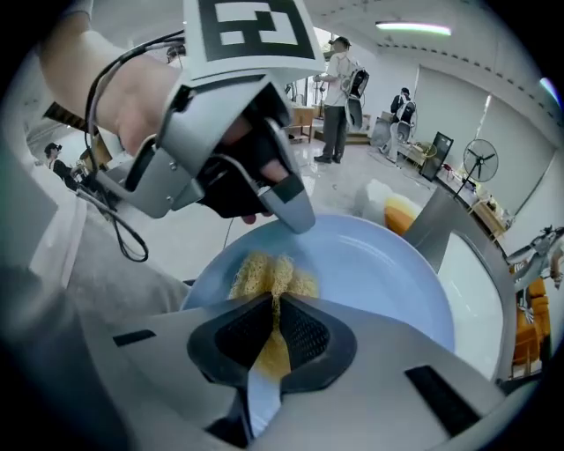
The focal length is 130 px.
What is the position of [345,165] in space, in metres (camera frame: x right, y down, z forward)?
(1.046, -0.987, 1.925)

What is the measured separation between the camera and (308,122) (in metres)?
2.254

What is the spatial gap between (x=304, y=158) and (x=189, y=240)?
6.620 feet

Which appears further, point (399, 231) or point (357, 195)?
point (357, 195)

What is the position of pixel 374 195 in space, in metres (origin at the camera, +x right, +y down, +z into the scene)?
(0.718, -0.239, 0.896)

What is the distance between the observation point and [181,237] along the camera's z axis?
1.126 metres

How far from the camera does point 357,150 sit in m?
2.447

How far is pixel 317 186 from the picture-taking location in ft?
5.023

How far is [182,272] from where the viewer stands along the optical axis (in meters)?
0.919

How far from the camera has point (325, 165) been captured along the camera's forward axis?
189.2cm

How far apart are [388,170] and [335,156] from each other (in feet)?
3.495

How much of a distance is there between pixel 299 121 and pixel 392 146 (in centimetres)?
249.5

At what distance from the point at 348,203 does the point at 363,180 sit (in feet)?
2.235

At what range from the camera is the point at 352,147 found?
8.338 ft

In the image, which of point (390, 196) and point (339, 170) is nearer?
point (390, 196)

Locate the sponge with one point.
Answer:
[265,276]

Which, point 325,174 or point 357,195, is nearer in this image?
point 357,195

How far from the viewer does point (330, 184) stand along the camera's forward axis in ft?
5.100
